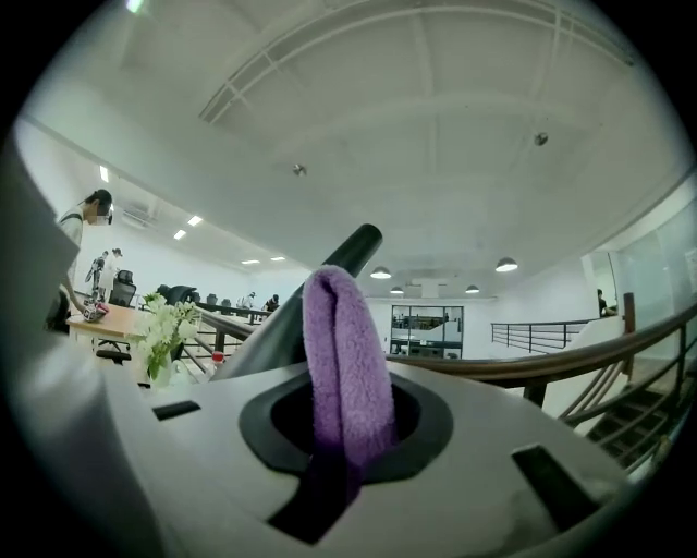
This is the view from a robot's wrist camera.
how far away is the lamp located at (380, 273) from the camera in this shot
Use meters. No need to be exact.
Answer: 3.94 m.
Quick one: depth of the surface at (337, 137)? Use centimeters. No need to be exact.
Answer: 201 cm.
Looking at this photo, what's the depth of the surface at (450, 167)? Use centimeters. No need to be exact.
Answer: 220 cm.
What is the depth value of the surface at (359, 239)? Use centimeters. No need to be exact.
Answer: 22 cm.
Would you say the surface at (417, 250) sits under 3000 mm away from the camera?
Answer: No.
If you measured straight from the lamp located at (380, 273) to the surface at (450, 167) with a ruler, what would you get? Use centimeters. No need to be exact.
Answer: 265 cm.
